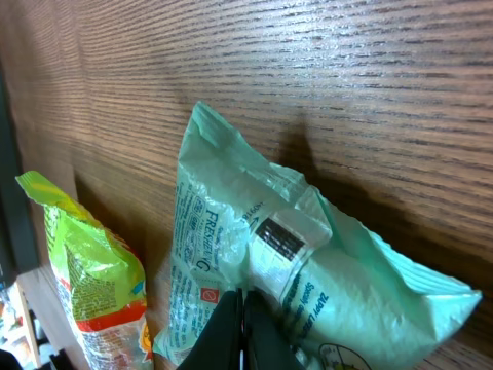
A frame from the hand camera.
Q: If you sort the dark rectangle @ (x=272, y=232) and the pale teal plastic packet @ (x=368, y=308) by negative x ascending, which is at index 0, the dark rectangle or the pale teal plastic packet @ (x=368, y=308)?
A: the pale teal plastic packet
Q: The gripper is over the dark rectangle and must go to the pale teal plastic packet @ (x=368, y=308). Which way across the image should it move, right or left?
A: right
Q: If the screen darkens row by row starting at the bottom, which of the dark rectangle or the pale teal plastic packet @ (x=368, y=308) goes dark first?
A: the pale teal plastic packet
